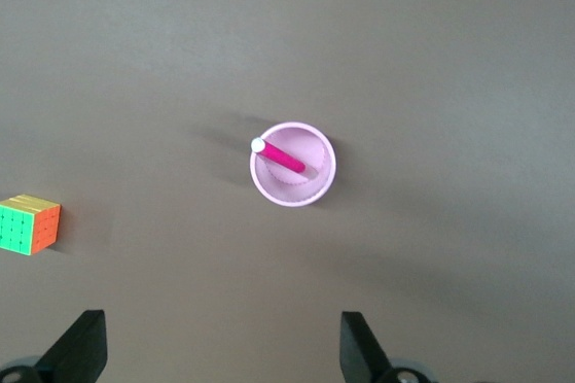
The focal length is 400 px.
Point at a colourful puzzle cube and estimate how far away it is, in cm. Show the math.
Location: (25, 219)
Edges: (20, 252), (28, 195)
Span in pixels = sqrt((28 - 20)**2 + (252 - 195)**2) = 58 px
Actual span ~ 8.2 cm
Distance = focal length * actual span / span in pixels = 400 * 8.2 / 58 = 56.6 cm
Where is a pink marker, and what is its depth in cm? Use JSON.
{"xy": [260, 145], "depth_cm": 40.5}
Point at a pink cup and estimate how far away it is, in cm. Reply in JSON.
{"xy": [285, 186], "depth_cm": 49.8}
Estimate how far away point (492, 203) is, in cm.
49.6
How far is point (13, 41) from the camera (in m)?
0.534
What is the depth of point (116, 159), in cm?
54.8
